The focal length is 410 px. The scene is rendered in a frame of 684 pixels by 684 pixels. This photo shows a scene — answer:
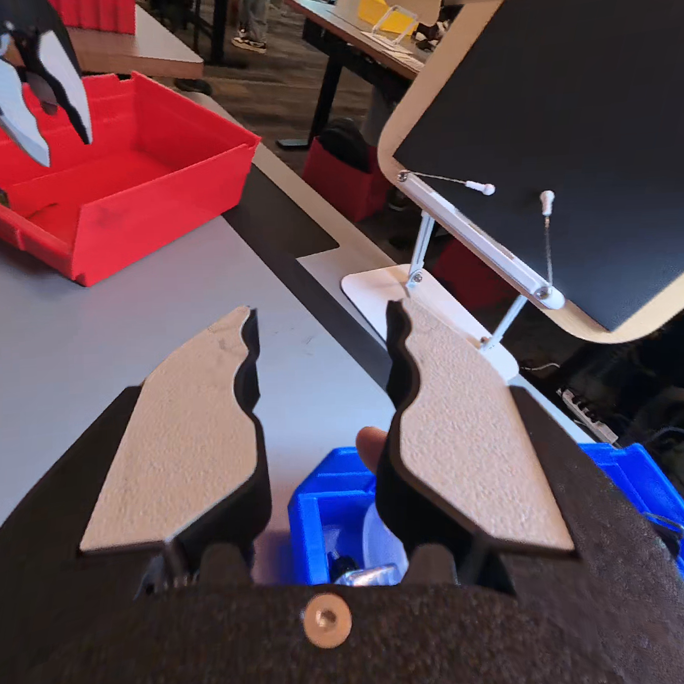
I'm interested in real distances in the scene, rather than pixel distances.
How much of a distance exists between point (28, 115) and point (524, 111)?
1.453 feet

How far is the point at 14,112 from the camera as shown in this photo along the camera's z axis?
327 millimetres

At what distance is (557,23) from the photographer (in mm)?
366

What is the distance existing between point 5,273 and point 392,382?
447 millimetres

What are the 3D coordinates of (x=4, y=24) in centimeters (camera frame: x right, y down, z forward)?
(-26.4, -24.7, 30.2)

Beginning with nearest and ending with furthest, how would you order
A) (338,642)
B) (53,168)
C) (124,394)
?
(338,642)
(124,394)
(53,168)

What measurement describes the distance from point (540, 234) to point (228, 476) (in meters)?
0.38

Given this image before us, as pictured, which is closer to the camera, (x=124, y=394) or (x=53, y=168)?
(x=124, y=394)

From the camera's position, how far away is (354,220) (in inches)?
83.69

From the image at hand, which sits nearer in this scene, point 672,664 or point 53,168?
point 672,664

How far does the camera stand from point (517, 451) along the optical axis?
78 millimetres

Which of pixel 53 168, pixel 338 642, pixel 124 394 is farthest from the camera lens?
pixel 53 168

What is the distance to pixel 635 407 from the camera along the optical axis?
1.72 m

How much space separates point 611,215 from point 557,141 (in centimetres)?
8.3

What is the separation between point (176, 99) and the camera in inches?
21.27

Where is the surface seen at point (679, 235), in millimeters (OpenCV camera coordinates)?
(258, -82, 321)

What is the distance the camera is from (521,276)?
366 mm

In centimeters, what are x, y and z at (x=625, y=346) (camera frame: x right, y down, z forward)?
(141.0, 2.0, 208.5)

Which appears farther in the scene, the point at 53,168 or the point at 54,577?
the point at 53,168

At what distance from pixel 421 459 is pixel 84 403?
1.116ft

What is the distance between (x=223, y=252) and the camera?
0.51 meters

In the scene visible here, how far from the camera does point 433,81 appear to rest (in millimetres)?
433

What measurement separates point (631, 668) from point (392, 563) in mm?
240
